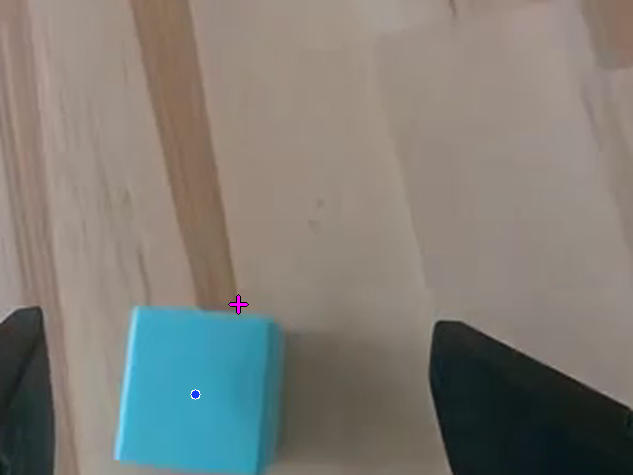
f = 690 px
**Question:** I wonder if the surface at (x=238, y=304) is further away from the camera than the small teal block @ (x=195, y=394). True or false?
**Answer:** true

